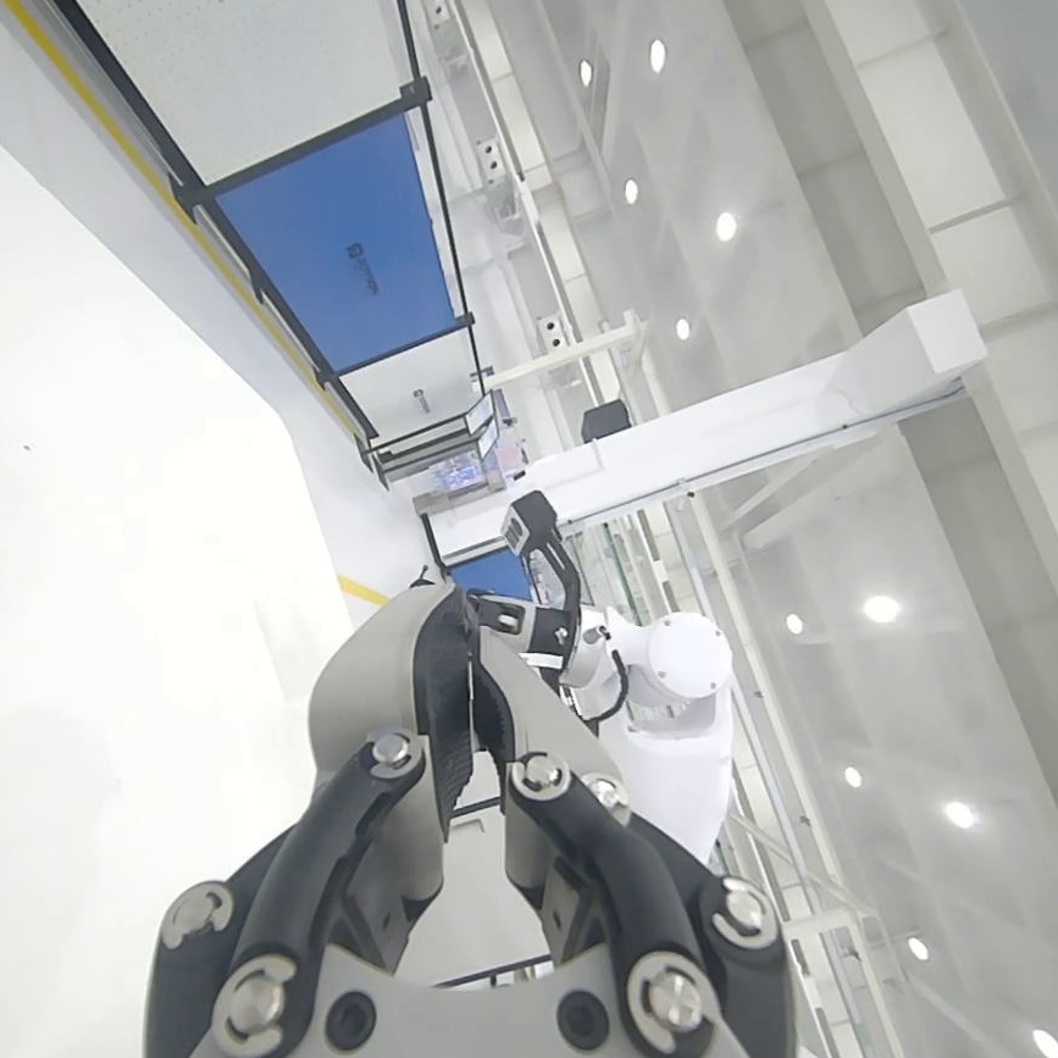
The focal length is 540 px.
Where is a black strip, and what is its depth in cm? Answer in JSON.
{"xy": [326, 138], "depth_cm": 181.6}
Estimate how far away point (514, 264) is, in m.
4.385
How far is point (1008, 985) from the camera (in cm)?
309.7
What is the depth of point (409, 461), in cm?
391.6
